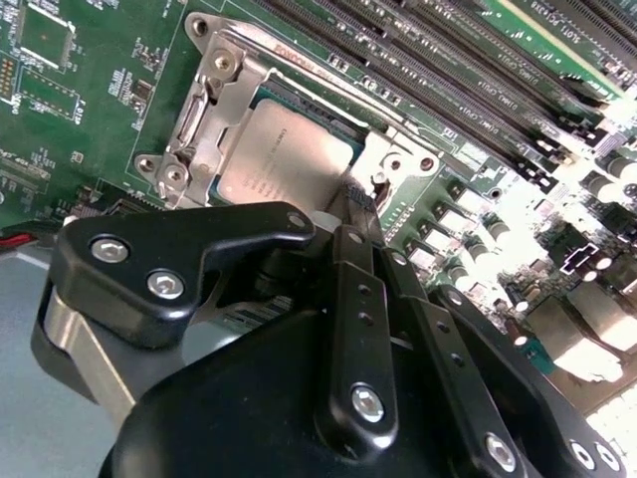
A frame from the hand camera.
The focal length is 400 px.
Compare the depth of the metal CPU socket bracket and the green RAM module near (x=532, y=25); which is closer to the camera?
green RAM module
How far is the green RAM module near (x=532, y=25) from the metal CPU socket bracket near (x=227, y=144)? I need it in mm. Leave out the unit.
101
